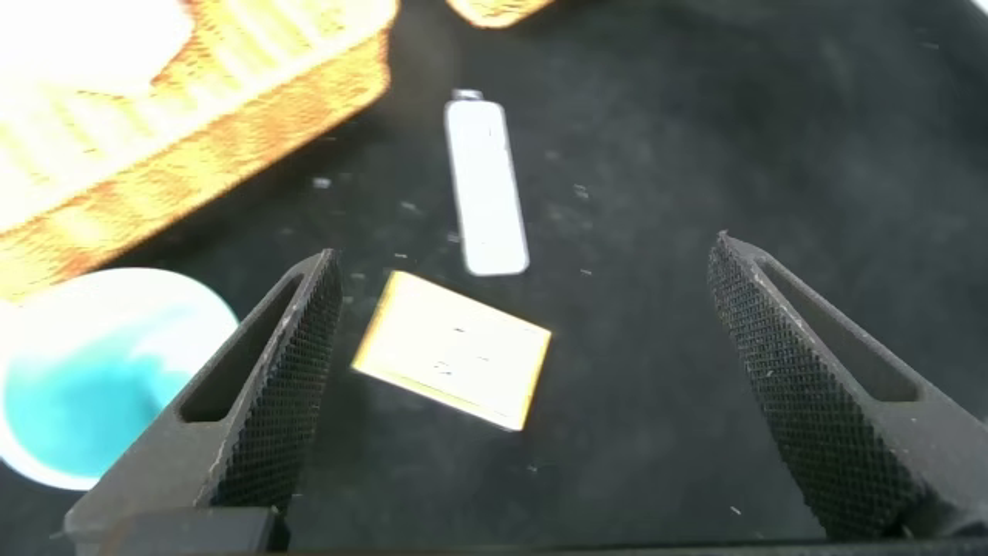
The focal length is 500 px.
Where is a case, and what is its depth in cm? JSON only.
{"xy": [485, 186], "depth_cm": 33.2}
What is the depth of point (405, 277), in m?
0.291
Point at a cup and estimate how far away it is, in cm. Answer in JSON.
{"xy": [93, 379], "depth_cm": 21.8}
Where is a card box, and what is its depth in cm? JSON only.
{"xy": [453, 368], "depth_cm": 28.0}
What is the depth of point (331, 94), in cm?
30.6
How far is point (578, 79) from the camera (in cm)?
39.4
